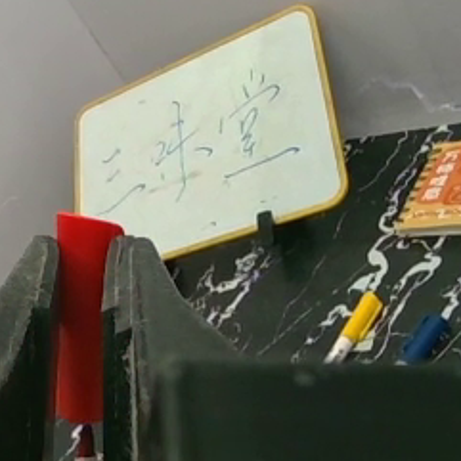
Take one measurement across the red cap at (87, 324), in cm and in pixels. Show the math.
Physical size ≈ 4.0 cm
Edge pixels: (87, 423), (89, 219)
Size in the image = sqrt((89 - 87)^2 + (423 - 219)^2) = 204 px
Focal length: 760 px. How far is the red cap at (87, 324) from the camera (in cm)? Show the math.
Depth = focal length * physical size / size in the image = 760 * 4.0 / 204 = 14.9 cm
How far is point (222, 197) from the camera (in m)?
0.689
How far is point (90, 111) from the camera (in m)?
0.847
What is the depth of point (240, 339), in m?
0.583
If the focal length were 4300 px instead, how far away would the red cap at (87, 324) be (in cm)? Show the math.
Depth = focal length * physical size / size in the image = 4300 * 4.0 / 204 = 84.3 cm
